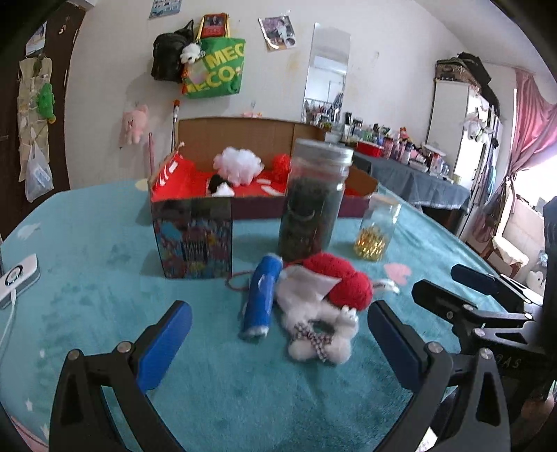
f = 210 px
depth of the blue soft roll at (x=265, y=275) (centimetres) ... 18
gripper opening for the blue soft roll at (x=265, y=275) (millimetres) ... 20
